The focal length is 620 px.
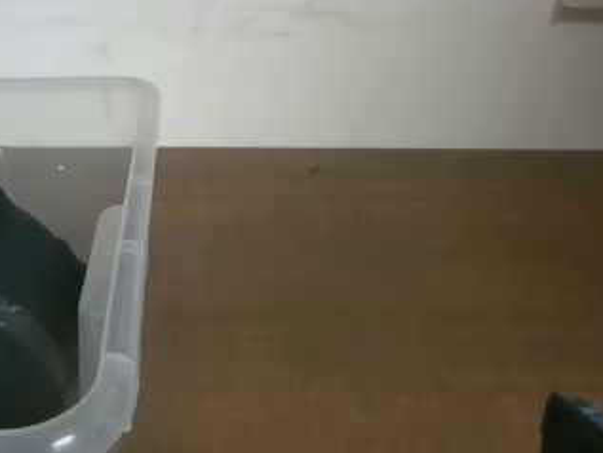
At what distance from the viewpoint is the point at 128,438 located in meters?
0.30

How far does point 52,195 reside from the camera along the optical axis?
37.7 centimetres

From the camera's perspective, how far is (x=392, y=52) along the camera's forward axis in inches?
24.12

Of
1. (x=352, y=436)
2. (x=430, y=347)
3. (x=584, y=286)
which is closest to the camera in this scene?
(x=352, y=436)

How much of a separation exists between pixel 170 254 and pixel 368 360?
16.8 centimetres

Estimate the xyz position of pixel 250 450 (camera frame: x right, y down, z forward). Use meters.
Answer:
(-0.026, 0.111, 0.309)

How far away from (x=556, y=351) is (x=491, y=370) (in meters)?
0.05

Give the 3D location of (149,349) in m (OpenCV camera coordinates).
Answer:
(-0.092, 0.074, 0.364)

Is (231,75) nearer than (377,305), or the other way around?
(377,305)

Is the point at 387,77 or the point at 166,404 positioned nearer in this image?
the point at 166,404

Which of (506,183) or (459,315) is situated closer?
(459,315)

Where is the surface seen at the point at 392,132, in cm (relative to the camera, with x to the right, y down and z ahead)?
(8.9, -9.6, 65.3)

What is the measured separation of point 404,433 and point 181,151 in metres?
0.38

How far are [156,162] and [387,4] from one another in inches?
10.29

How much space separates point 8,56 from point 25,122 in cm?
25.0

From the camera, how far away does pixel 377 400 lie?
349mm

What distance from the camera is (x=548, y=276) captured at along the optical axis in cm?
47.7

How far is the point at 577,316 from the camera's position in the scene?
43.9 centimetres

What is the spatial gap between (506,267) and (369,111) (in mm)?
228

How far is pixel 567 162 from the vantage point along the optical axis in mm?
663

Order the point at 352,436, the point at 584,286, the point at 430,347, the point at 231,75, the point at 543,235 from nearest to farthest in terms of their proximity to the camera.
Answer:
1. the point at 352,436
2. the point at 430,347
3. the point at 584,286
4. the point at 543,235
5. the point at 231,75

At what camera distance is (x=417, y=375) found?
370 mm

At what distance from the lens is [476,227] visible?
1.750 feet
